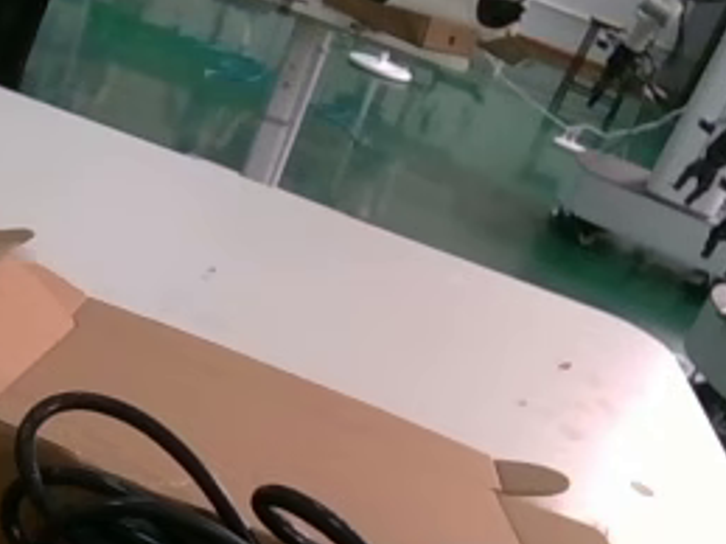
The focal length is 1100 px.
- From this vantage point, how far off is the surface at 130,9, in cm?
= 431.7
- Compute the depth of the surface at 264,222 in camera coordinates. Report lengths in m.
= 0.803
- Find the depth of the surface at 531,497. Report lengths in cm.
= 55.3
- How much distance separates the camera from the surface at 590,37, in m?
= 4.767
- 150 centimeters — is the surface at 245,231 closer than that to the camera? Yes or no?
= Yes
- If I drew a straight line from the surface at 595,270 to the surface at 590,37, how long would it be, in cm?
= 172.3
